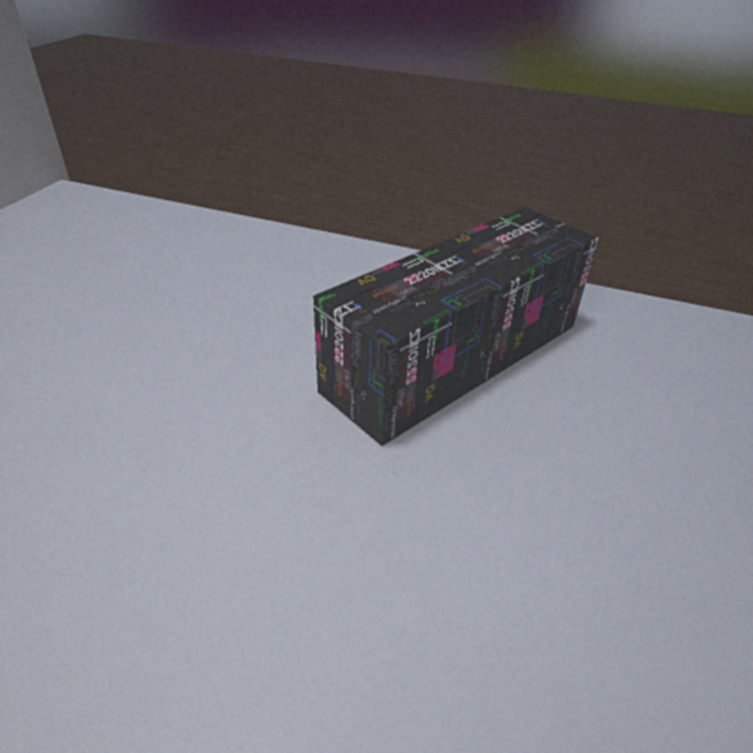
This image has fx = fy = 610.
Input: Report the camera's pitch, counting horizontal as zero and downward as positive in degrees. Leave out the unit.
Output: 40
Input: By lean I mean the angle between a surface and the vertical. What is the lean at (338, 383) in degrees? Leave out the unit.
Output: 0
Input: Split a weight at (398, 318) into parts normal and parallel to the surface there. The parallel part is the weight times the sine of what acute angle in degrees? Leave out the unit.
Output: 0
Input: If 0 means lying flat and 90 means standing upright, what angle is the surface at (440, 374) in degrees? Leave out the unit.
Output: 90
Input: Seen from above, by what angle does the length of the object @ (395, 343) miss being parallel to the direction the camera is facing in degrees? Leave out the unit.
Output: 47
